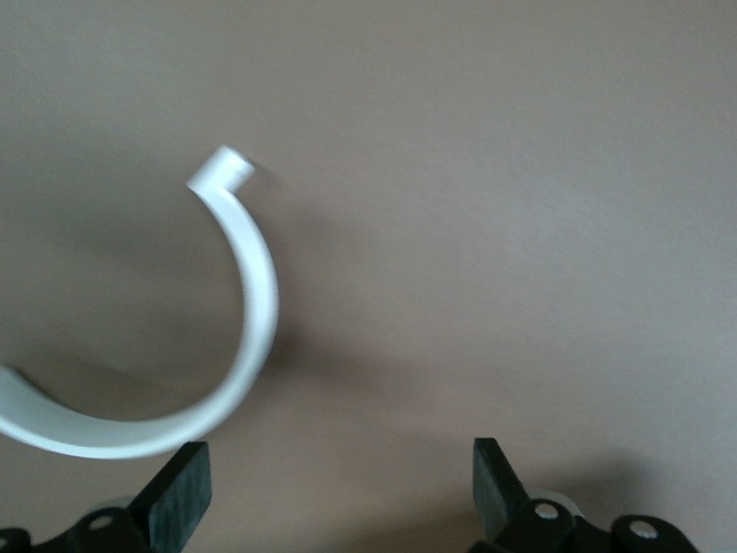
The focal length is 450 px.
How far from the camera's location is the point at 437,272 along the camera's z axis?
239 millimetres

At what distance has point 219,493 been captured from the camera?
253 mm

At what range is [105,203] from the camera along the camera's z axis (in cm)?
22.3

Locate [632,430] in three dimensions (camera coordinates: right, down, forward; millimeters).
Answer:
(154, 88, 262)

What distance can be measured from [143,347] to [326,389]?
0.100 meters

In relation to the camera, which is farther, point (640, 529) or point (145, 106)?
point (145, 106)

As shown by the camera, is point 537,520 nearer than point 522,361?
Yes

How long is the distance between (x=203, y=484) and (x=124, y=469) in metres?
0.137

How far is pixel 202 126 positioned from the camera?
0.220 meters

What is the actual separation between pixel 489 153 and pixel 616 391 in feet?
0.509

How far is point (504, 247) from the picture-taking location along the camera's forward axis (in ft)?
0.784

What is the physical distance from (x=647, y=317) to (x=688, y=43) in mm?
145

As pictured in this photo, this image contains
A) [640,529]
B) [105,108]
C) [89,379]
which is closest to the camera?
[640,529]

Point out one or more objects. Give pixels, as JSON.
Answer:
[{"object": "white curved strip", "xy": [248, 324]}]

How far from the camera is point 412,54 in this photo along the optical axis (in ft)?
0.722

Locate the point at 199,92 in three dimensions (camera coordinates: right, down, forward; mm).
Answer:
(-84, -92, 217)

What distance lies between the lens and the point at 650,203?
240 millimetres

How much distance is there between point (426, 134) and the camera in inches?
8.93
